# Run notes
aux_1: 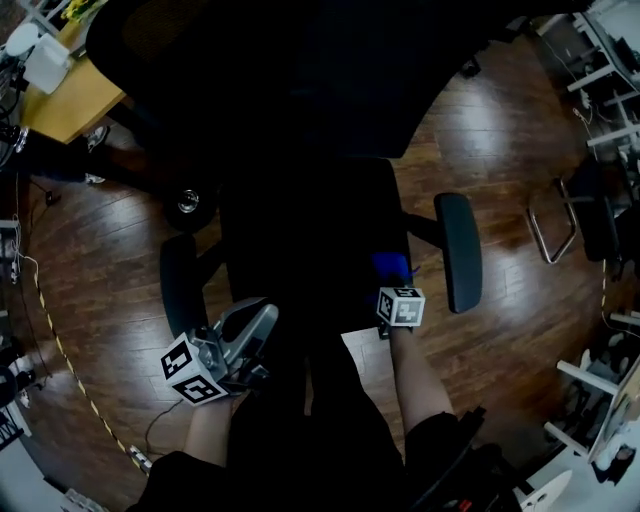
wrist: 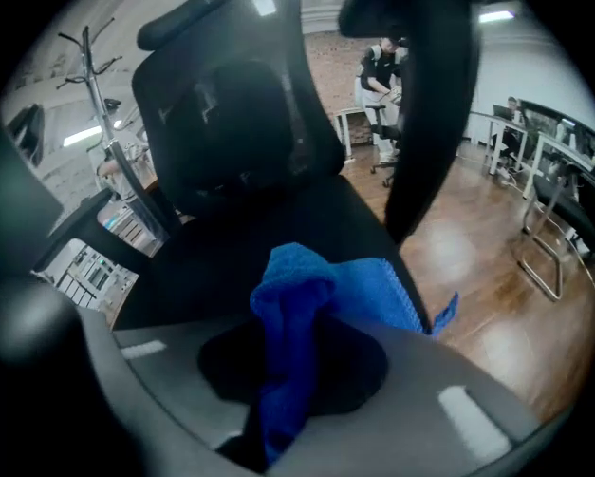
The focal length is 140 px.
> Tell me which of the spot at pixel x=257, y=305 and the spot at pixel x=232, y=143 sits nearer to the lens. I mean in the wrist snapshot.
the spot at pixel x=257, y=305
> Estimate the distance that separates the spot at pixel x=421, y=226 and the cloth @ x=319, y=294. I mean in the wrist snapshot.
approx. 101.0 centimetres
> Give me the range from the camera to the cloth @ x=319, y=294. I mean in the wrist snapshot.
approx. 8.9 centimetres
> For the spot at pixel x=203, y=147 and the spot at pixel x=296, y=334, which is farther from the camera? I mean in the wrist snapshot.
the spot at pixel x=203, y=147
